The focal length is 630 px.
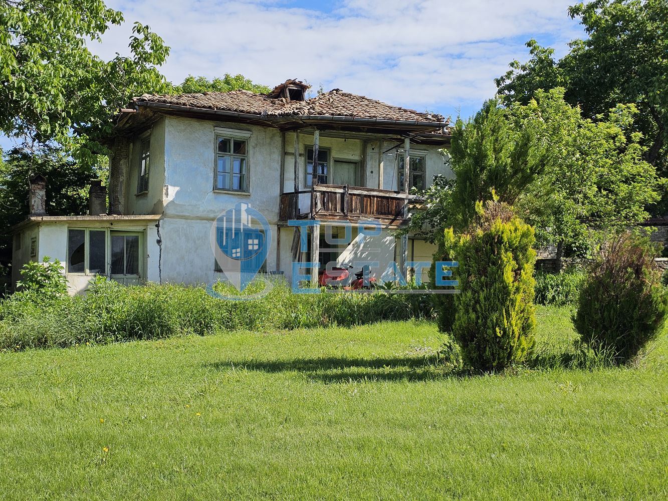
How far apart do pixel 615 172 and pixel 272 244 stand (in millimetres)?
10115

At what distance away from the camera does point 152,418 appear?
19.9 feet

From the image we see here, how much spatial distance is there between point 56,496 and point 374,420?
268 centimetres

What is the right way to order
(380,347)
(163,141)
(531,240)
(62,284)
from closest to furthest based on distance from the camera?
(531,240) < (380,347) < (62,284) < (163,141)

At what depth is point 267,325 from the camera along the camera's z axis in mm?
12953

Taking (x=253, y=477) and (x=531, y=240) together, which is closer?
(x=253, y=477)

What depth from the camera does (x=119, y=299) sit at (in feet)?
41.7

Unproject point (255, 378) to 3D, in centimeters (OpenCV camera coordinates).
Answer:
(-97, 158, 780)

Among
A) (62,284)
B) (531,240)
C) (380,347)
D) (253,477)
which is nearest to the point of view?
(253,477)

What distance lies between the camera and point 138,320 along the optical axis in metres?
12.1

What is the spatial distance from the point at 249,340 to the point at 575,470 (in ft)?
24.9

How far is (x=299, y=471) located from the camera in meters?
4.58

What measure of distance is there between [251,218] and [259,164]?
170 centimetres

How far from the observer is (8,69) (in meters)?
13.4

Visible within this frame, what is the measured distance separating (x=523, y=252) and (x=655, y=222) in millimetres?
19124

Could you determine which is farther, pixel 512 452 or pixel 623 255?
pixel 623 255

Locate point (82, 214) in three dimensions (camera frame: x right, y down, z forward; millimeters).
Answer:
(-8877, -1282, 22188)

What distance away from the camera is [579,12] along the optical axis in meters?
26.3

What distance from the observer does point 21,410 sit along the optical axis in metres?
6.56

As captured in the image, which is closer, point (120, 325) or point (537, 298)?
point (120, 325)

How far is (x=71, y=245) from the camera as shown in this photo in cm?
1697

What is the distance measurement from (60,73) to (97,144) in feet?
11.6

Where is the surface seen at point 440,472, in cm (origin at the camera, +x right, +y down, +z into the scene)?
(76, 158, 448)
